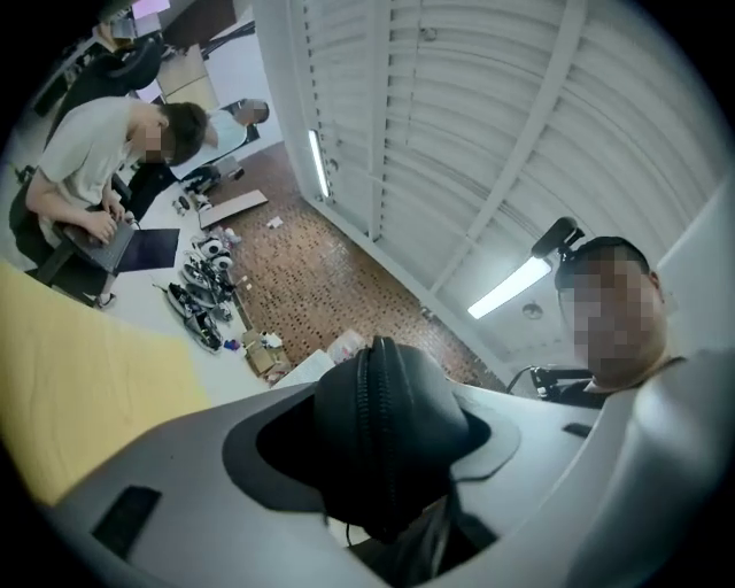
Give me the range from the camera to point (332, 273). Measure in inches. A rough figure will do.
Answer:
117 in
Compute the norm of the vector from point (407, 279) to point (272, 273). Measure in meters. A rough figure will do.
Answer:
2.45 m
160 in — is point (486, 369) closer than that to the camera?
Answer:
Yep
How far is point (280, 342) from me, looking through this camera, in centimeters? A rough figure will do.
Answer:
244 cm
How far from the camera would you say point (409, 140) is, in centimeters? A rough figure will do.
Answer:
151 cm
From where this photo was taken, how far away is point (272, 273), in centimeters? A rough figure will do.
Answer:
296 cm
